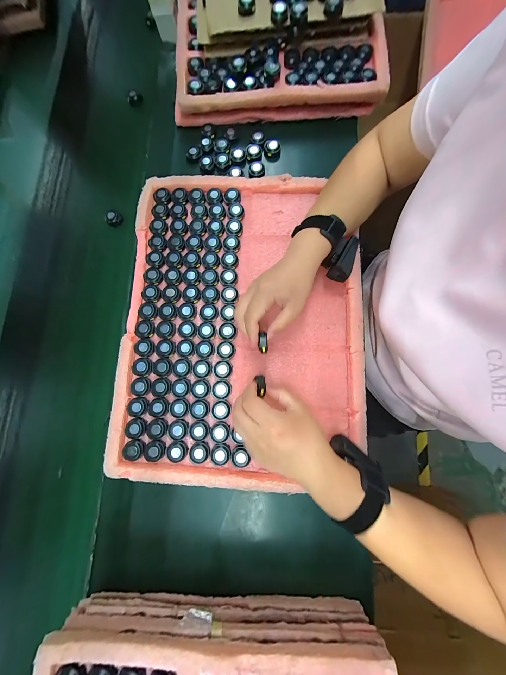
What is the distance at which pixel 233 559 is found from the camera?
0.335 m

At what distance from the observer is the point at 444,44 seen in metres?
0.556

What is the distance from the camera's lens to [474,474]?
0.973 m

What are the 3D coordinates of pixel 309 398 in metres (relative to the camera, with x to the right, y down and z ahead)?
(0.087, 0.094, 0.352)

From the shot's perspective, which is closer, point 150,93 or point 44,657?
point 44,657

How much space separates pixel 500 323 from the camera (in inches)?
7.76

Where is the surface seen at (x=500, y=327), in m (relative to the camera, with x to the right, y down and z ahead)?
(0.212, -0.008, 0.196)

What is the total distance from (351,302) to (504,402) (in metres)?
0.214

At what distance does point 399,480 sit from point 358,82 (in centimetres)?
134.0

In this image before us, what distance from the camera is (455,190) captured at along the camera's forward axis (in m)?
0.226

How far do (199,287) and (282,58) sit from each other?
18.21 inches

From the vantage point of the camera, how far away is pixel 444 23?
0.551 meters

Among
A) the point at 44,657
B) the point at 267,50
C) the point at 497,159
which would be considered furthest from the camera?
the point at 267,50

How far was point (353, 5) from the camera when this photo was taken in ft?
1.260

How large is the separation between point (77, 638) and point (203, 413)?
0.260 meters

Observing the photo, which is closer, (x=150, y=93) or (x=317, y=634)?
(x=317, y=634)

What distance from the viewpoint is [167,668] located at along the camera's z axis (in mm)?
234

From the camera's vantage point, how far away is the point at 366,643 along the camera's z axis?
251 millimetres

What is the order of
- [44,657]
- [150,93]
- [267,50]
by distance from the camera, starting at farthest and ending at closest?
[150,93], [267,50], [44,657]

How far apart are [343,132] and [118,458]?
2.368ft

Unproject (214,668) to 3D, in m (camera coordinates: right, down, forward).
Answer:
(-0.039, 0.335, 0.232)

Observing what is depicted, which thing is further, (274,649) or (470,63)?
(274,649)

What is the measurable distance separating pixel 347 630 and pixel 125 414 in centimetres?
38.8
